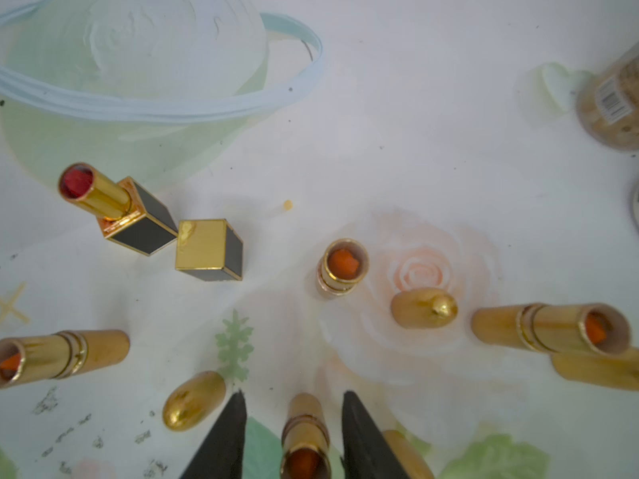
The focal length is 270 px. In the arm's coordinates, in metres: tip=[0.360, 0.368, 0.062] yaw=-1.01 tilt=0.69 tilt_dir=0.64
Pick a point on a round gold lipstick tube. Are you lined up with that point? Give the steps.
Round gold lipstick tube: at (304, 431)
Spot straight below the gripper: (300, 373)
Offset right in the image ≈ 0.003 m
Offset up in the image ≈ -0.010 m
Image right, in the arm's axes = (cos(yaw), sin(yaw)) = (cos(-1.01), sin(-1.01)) = (0.532, -0.847)
Image up, in the arm's axes = (-sin(yaw), cos(yaw)) = (0.847, 0.532)
Move = offset right · image right + offset up · image up = 0.003 · (0.532, -0.847) + (-0.010) · (0.847, 0.532) = (-0.007, -0.008) m
Target = tip + move = (0.360, 0.368) + (-0.007, -0.008) = (0.353, 0.360) m
Length of the move = √((-0.007)² + (-0.008)²) = 0.011 m
Lined up (within 0.02 m)? 0.011 < 0.02, so yes
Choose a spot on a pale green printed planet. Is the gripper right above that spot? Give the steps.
Pale green printed planet: at (136, 83)
Spot straight below the gripper: (300, 373)
Offset right in the image ≈ -0.118 m
Offset up in the image ≈ 0.178 m
Image right, in the arm's axes = (cos(yaw), sin(yaw)) = (cos(-1.01), sin(-1.01)) = (0.532, -0.847)
Image up, in the arm's axes = (-sin(yaw), cos(yaw)) = (0.847, 0.532)
Move = offset right · image right + offset up · image up = -0.118 · (0.532, -0.847) + 0.178 · (0.847, 0.532) = (0.088, 0.195) m
Target = tip + move = (0.360, 0.368) + (0.088, 0.195) = (0.448, 0.563) m
Length of the move = √(0.088² + 0.195²) = 0.214 m
Lined up (within 0.02 m)? 0.214 ≥ 0.02, so no
